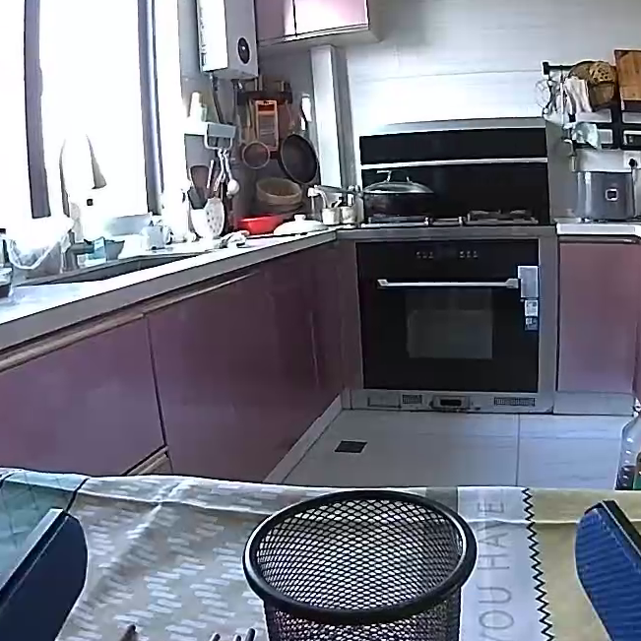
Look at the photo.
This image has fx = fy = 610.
[INFO] the oven at column 458, row 307 width, estimated: 0.80 m
[INFO] estimated depth of the oven at column 458, row 307: 2.40 m
